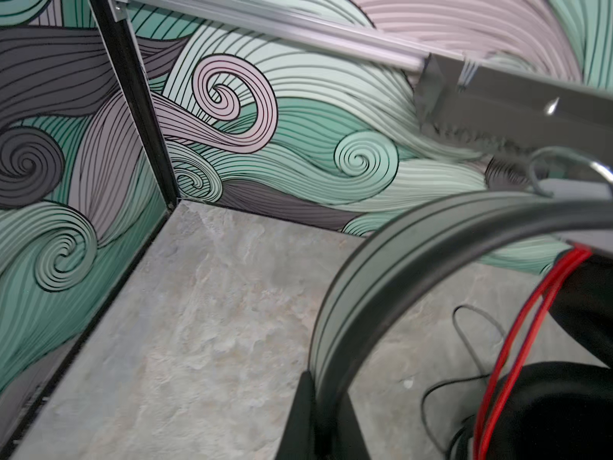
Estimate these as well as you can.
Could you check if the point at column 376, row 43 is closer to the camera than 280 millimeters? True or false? false
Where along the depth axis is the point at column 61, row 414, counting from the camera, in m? 0.381 meters
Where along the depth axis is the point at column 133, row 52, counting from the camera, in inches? 18.3 inches
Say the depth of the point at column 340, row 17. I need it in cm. 38.7 centimeters
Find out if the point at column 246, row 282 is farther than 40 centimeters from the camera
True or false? true
